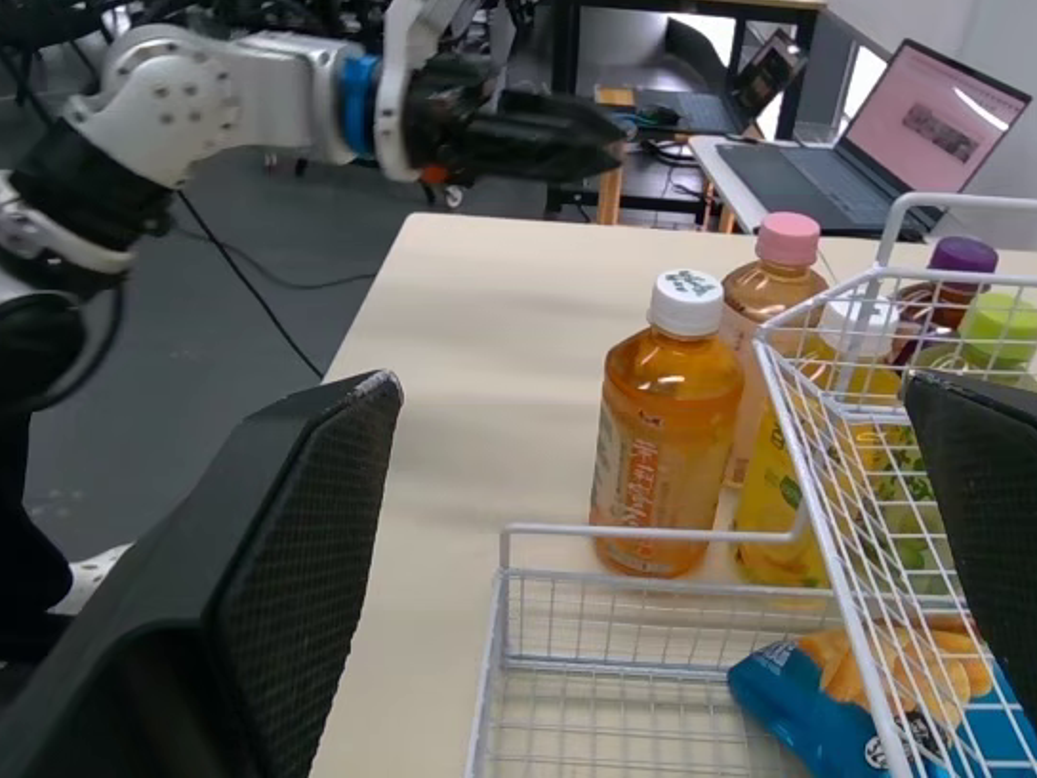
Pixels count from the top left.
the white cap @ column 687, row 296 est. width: 0.03 m
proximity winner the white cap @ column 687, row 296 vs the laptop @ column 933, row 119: The white cap
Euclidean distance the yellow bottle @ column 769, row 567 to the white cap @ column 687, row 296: 0.15 m
